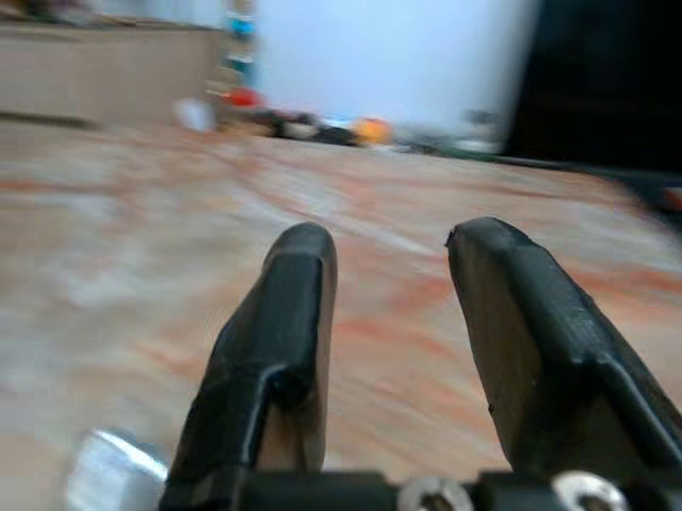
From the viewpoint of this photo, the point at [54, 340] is 28.4 cm away.
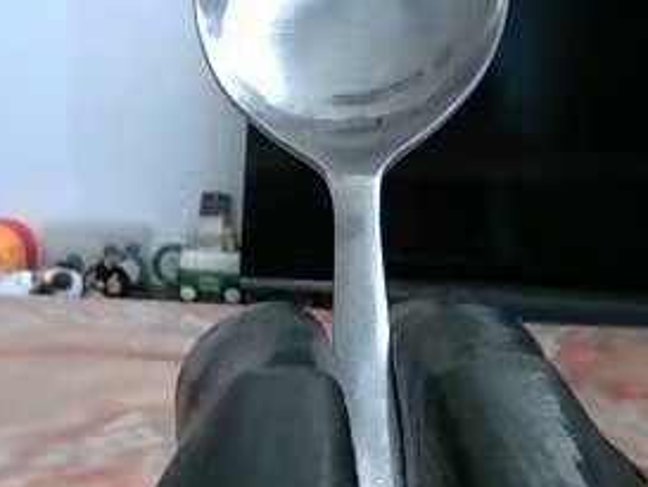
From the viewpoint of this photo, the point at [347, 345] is 9.1 cm away.
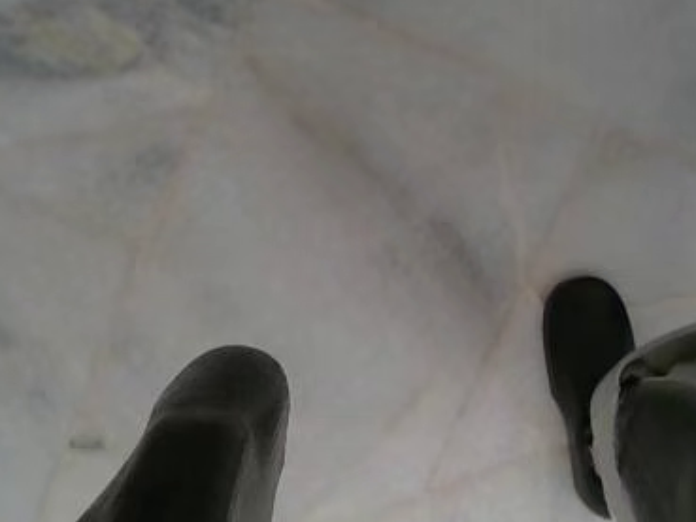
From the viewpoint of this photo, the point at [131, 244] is 65.3 cm away.
